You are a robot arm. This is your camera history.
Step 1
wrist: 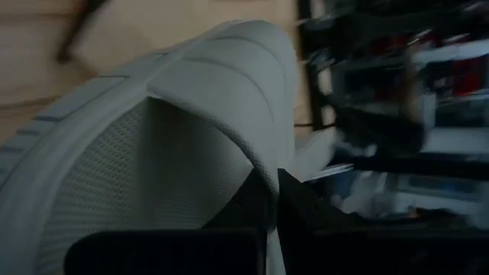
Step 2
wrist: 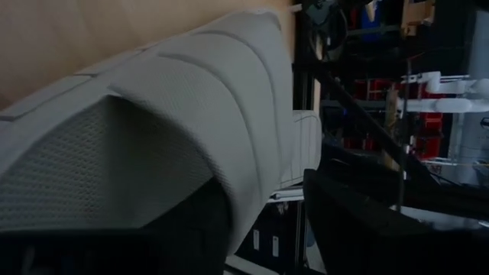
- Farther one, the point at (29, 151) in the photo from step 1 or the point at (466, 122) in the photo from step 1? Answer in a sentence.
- The point at (466, 122) in the photo from step 1 is further.
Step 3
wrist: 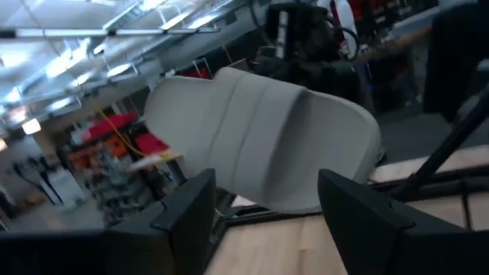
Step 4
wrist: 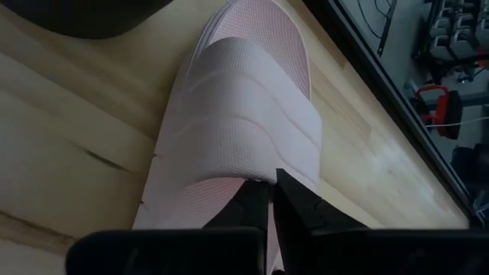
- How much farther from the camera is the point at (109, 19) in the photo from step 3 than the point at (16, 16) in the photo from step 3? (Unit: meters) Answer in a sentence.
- That's about 0.84 m.
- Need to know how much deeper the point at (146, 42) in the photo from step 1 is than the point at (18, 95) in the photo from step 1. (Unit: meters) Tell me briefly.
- Around 0.05 m, I think.
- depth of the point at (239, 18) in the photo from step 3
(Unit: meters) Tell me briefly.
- Approximately 4.77 m.
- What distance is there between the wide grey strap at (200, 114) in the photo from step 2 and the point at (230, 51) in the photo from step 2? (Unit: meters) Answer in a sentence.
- I get 0.04 m.
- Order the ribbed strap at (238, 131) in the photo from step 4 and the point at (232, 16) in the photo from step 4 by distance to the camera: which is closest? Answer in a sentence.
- It's the ribbed strap at (238, 131) in the photo from step 4.
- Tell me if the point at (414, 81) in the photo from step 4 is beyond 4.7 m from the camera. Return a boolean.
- False
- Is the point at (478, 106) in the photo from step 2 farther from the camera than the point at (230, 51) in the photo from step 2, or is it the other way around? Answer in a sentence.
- That would be the point at (478, 106) in the photo from step 2.
